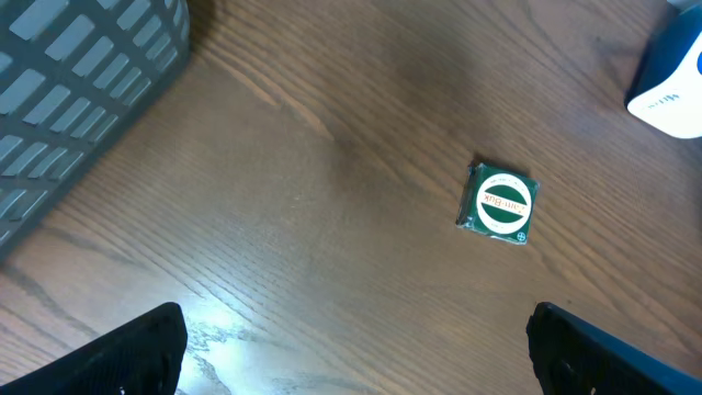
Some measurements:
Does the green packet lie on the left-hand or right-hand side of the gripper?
right
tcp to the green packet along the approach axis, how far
roughly 8.9 inches
